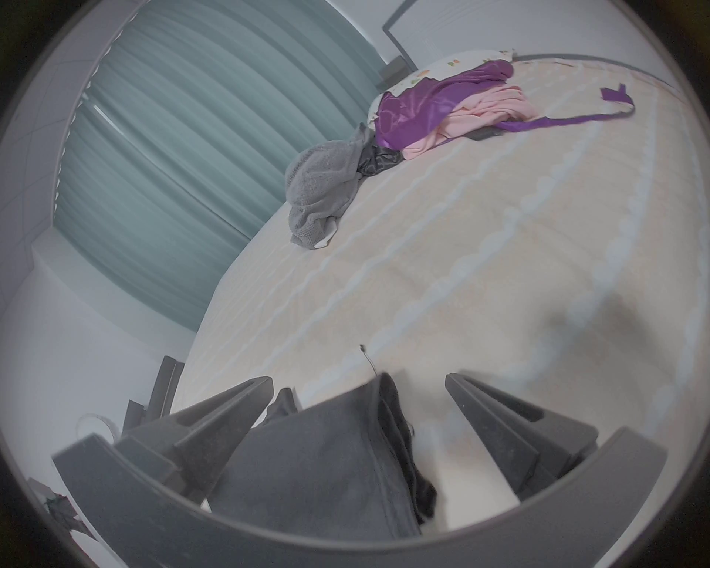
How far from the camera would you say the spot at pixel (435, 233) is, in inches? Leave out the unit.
6.5
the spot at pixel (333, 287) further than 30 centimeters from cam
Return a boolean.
False
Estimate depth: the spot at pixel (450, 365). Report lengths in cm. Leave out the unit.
10.2
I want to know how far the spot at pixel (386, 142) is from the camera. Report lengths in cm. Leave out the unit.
30.3
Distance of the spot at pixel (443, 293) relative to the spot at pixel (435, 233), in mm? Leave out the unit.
64
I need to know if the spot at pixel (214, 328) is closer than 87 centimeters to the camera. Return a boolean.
True
